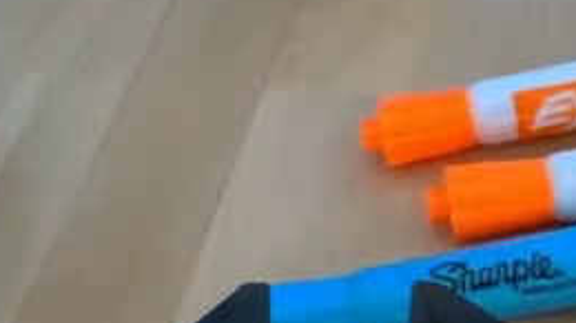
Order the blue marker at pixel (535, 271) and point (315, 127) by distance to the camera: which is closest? The closer one is the blue marker at pixel (535, 271).
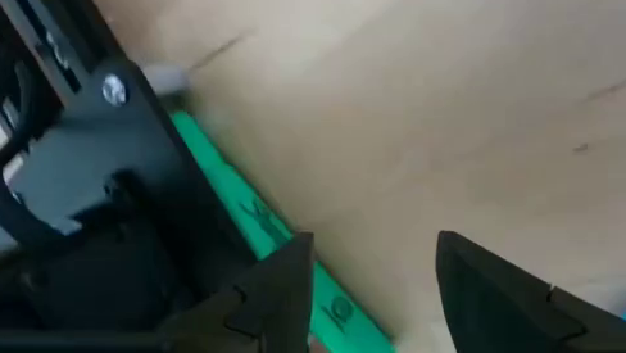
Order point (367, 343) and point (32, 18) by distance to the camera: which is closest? The closer one is point (367, 343).
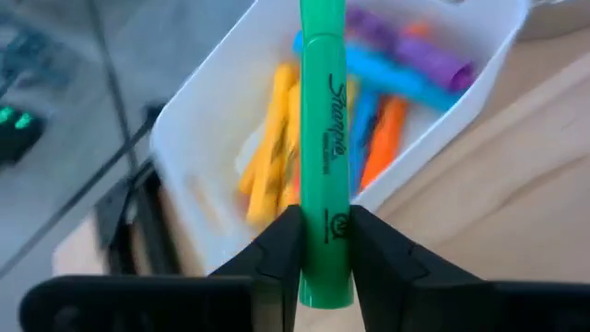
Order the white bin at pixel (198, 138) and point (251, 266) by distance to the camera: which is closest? The closer one is point (251, 266).
